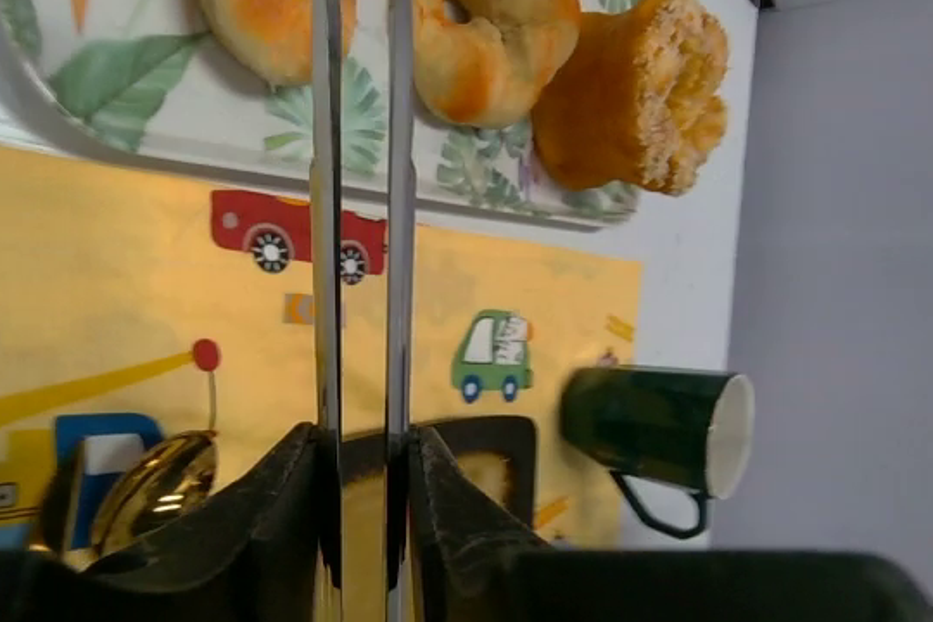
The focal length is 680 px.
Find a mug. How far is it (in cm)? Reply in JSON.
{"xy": [662, 432], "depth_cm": 43.4}
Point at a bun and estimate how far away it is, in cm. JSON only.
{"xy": [256, 2], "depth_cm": 23.8}
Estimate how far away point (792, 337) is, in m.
0.764
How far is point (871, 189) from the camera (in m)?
0.708
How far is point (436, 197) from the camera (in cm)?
36.5
